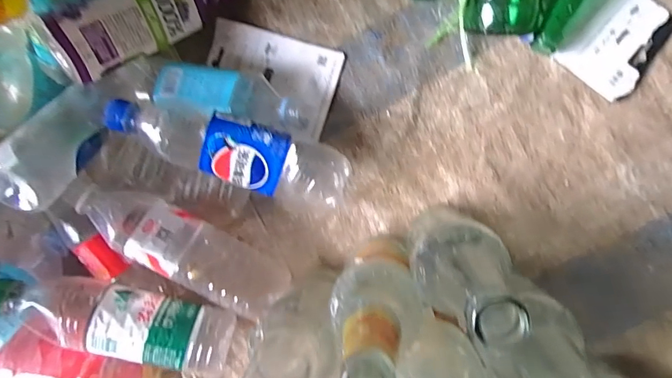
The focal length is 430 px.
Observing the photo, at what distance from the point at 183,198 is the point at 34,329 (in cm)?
18.4

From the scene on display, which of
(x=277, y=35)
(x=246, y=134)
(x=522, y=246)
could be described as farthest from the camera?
(x=277, y=35)

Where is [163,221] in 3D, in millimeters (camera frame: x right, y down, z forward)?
(-165, 32, 407)

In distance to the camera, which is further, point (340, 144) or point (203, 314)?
point (340, 144)

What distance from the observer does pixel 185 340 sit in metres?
0.396

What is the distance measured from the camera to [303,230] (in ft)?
1.561

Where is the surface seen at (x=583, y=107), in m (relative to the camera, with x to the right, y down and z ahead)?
(0.253, -0.083, 0.434)

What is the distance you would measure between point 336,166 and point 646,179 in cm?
30.8

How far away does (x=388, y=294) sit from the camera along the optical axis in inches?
11.46

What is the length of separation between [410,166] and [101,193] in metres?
0.315

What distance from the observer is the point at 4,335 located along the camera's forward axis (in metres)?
0.436

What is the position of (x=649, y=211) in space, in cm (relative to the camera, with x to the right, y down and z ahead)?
(31.2, 2.2, 42.3)

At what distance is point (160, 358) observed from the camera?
398 millimetres

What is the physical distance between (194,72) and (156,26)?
0.054m

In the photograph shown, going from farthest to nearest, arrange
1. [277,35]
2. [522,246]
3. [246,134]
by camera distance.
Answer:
[277,35] → [522,246] → [246,134]

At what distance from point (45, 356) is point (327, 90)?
0.407 m

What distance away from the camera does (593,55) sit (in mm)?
427

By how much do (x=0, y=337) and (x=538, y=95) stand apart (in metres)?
0.601

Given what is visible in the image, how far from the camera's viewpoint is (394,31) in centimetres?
46.1

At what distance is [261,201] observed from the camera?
48.9cm

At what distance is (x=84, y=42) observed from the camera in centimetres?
38.5

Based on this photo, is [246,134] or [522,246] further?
[522,246]

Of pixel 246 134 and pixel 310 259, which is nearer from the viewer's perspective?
pixel 246 134
